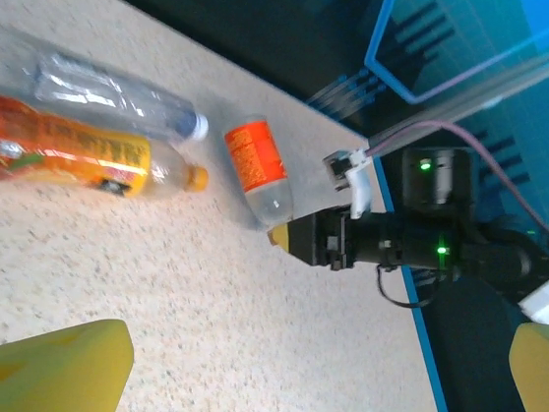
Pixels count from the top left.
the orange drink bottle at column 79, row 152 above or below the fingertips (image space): above
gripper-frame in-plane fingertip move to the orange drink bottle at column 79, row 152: left: 19.6 cm / down: 3.2 cm
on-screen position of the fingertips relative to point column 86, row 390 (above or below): above
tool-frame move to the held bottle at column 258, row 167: left: 7.5 cm / down: 9.8 cm / forward: 35.4 cm
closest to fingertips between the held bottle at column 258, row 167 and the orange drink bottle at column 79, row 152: orange drink bottle
